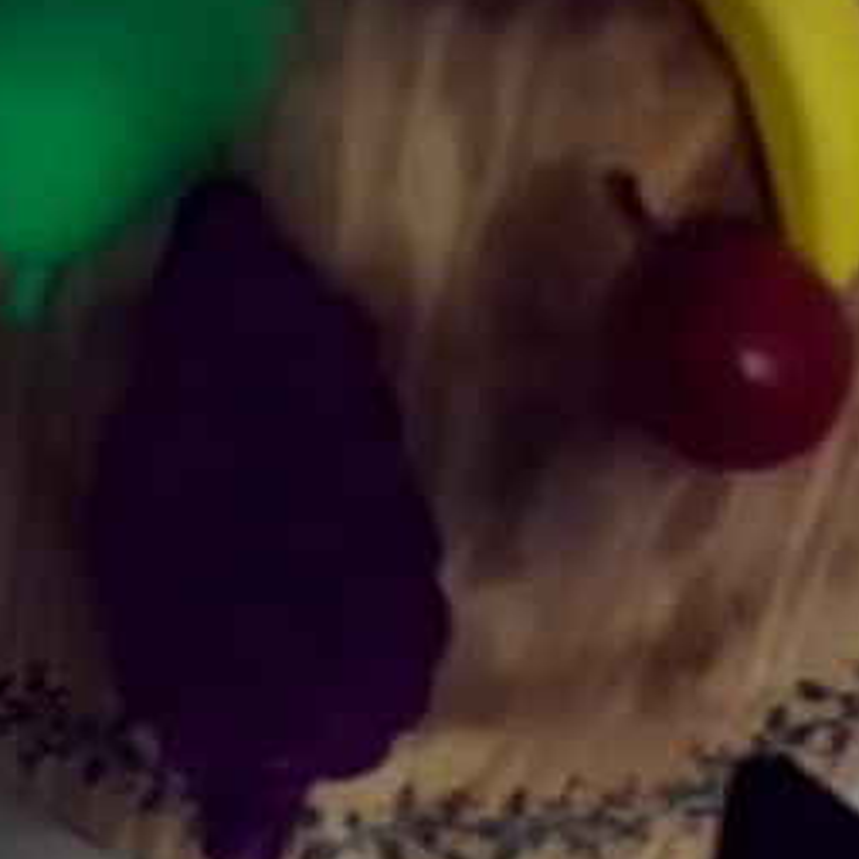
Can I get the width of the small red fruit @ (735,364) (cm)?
4.3 centimetres

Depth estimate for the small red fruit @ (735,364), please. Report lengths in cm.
23.5 centimetres

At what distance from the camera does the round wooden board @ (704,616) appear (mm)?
278 millimetres

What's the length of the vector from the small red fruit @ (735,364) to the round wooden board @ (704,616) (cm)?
6.5 centimetres

